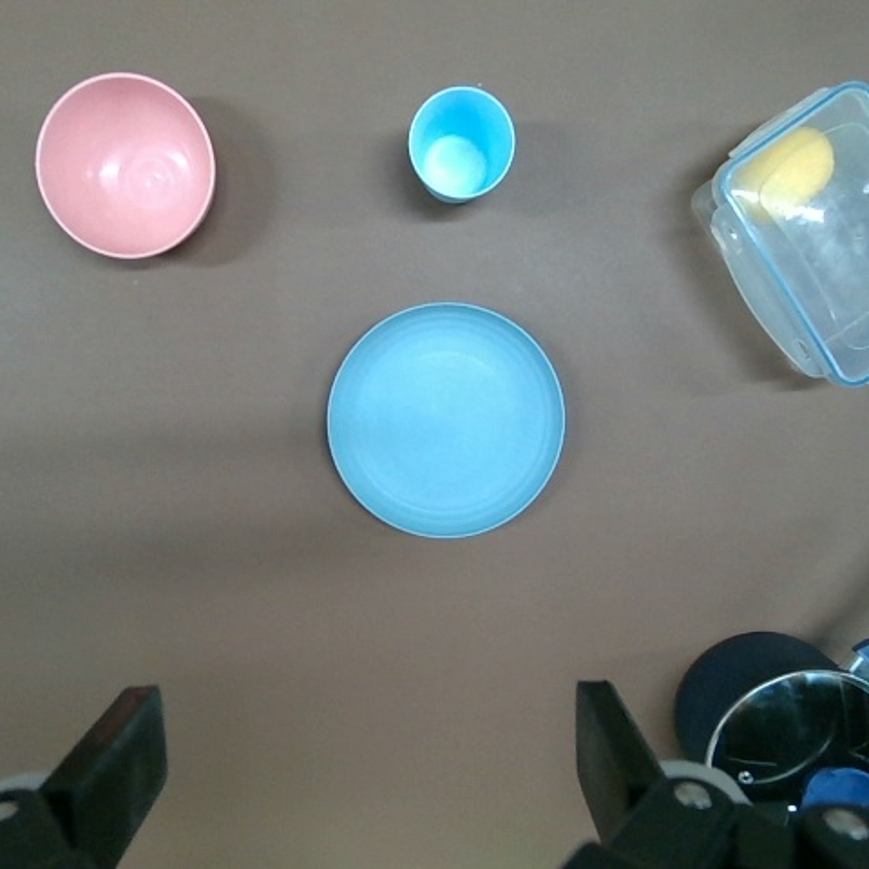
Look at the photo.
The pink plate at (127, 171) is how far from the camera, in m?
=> 0.565 m
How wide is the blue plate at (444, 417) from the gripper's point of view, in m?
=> 0.199 m
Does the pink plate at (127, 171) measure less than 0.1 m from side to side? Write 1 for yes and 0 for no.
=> 0
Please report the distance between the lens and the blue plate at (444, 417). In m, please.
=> 0.599 m
